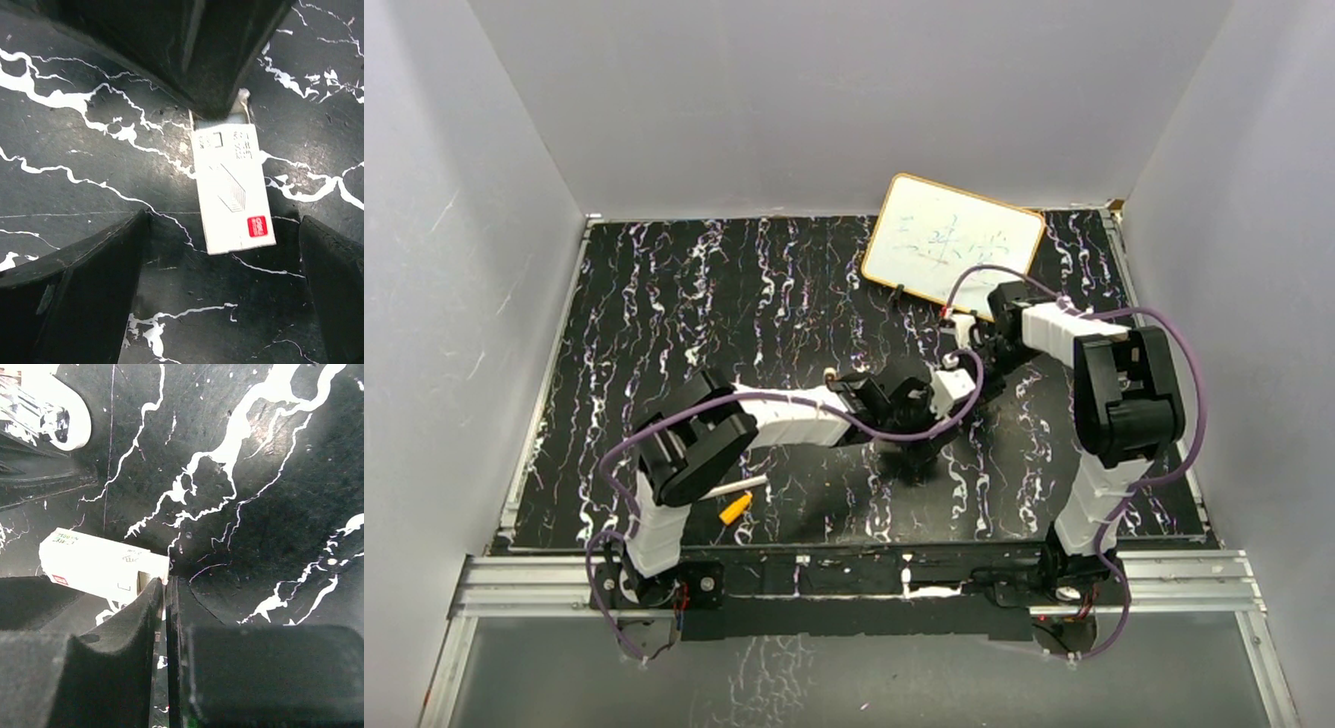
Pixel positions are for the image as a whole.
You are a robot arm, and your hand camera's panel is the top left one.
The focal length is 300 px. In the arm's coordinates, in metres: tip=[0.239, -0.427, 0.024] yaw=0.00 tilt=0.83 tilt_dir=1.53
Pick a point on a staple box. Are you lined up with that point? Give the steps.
Staple box: pixel (232, 190)
Going straight down, the gripper lands at: (221, 221)
Gap right in the picture ≈ 0.004 m
Gap up in the picture ≈ 0.017 m
Picture right, in the arm's axes = (cos(yaw), sin(yaw)) = (cos(0.00), sin(0.00)) = (1.000, 0.000)
Picture up, in the arm's axes = (-sin(yaw), cos(yaw)) = (0.000, 1.000)
Move = gap right · picture right + gap up · picture up = 0.004 · (1.000, 0.000) + 0.017 · (0.000, 1.000) = (0.004, 0.017) m
Target = tip + move = (0.239, -0.427) + (0.004, 0.017) = (0.243, -0.410) m
Length of the move = √(0.004² + 0.017²) = 0.017 m
Lined up (within 0.02 m)? 0.017 < 0.02, so yes
